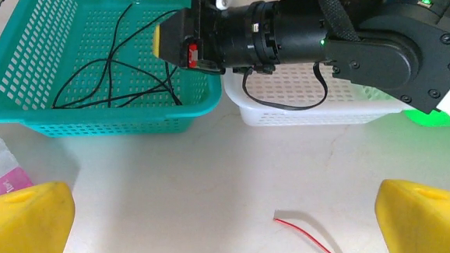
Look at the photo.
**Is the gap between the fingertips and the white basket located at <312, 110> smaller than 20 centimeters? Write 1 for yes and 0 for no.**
0

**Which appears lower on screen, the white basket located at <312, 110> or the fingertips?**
the fingertips

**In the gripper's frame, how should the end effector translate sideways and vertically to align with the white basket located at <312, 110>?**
9.9 centimeters right; 10.1 centimeters down

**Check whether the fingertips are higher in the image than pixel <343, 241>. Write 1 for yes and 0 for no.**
1

